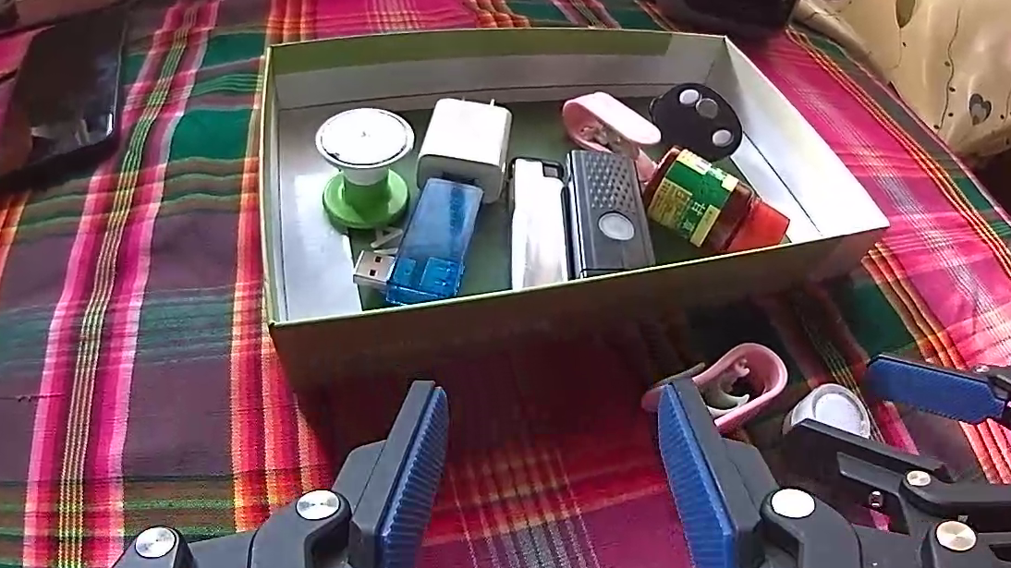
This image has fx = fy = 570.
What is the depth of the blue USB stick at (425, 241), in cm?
18.4
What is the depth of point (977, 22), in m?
0.461
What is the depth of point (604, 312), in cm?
17.9
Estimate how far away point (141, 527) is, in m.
0.114
